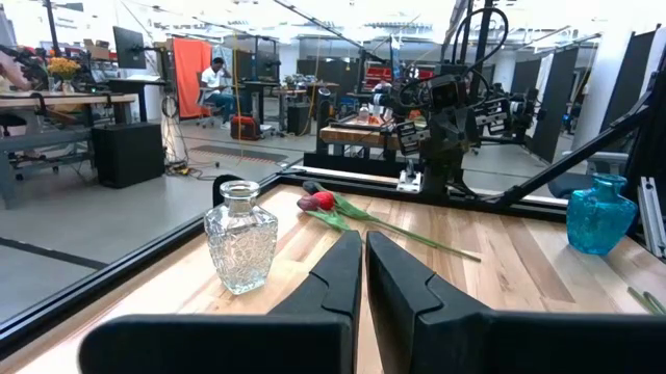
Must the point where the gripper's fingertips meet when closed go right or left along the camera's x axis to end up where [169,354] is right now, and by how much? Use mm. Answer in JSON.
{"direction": "left", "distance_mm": 27}

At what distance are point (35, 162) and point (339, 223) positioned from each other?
3999 mm

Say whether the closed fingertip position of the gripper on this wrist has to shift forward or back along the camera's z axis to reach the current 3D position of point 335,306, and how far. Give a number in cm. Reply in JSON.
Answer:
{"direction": "back", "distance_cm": 5.0}

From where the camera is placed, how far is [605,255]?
0.556 metres

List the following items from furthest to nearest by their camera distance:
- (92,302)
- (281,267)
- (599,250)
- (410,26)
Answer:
(410,26), (599,250), (281,267), (92,302)

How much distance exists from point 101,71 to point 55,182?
3.927 ft

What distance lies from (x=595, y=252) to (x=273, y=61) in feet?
15.859

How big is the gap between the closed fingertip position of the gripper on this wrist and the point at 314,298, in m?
0.049

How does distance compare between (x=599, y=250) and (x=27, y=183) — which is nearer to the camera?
(x=599, y=250)

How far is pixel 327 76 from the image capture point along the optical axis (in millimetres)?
4717

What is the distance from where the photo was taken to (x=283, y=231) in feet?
1.894

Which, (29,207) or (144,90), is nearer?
(29,207)

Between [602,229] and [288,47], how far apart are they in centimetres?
490.3

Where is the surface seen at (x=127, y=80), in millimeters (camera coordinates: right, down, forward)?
(-2082, -1097, 3344)

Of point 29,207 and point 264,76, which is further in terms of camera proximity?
point 264,76

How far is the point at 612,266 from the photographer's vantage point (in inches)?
20.44

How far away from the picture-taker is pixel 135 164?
3.354 meters

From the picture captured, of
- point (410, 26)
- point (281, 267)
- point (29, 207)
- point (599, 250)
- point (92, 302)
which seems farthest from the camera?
point (410, 26)

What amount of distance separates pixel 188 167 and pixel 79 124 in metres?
1.097

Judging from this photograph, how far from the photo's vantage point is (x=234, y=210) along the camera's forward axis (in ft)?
1.241

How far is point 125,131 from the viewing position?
3207mm

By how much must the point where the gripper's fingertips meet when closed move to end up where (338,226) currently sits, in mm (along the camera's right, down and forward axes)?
(-4, 47, 488)

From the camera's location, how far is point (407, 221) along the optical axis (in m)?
0.645

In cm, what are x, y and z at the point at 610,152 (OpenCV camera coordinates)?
(51.3, -7.0, 62.1)

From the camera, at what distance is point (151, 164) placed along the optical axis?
3.516 m

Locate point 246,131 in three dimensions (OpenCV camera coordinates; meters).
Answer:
(-1.337, -0.878, 5.055)

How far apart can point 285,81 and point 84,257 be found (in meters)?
3.554
